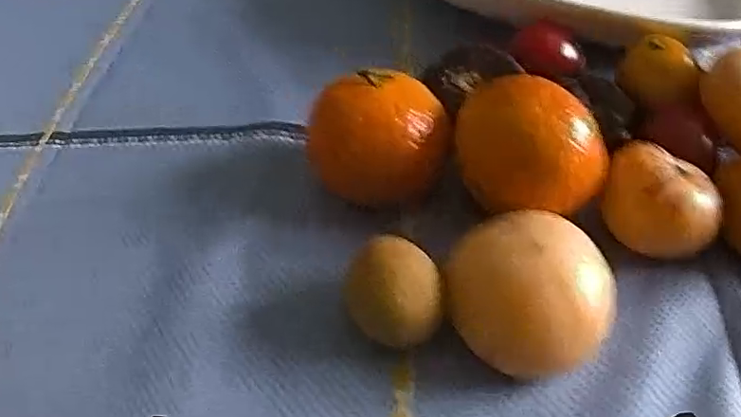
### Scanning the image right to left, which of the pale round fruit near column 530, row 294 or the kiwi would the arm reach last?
The kiwi.

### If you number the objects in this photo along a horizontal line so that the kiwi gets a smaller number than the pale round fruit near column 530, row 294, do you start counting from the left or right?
Left.

